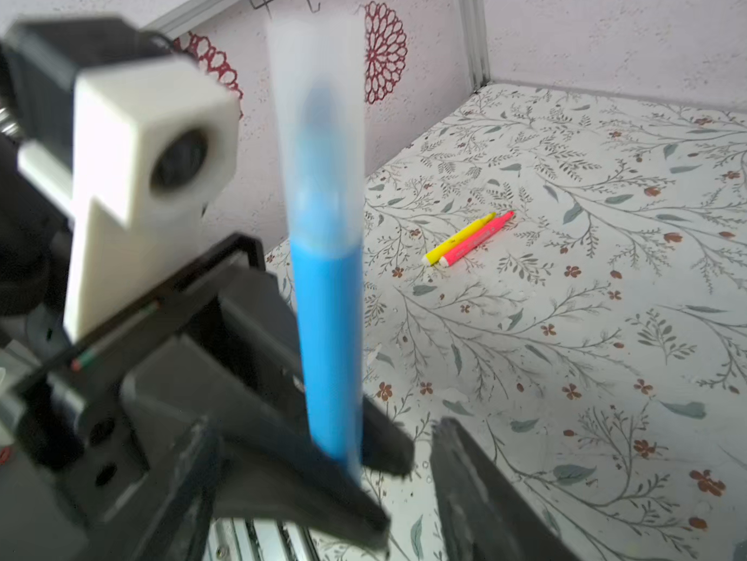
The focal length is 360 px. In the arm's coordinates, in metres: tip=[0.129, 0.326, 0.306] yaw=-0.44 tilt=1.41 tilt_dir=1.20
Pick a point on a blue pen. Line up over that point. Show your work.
Blue pen: at (327, 343)
Going straight down, the gripper lands at: (322, 437)
Gap right in the image ≈ 0.016 m
Gap up in the image ≈ 0.002 m
Image right, in the arm's axes = (cos(yaw), sin(yaw)) = (cos(-0.44), sin(-0.44)) = (0.905, -0.426)
Image up, in the arm's axes = (-sin(yaw), cos(yaw)) = (0.426, 0.905)
Move = gap right × image right + gap up × image up = 0.016 × (0.905, -0.426) + 0.002 × (0.426, 0.905) = (0.015, -0.005) m
Target = tip + move = (0.129, 0.326) + (0.015, -0.005) = (0.144, 0.321) m
Length of the move = √(0.015² + (-0.005)²) = 0.016 m
Already lined up (within 0.02 m)? 0.016 < 0.02, so yes
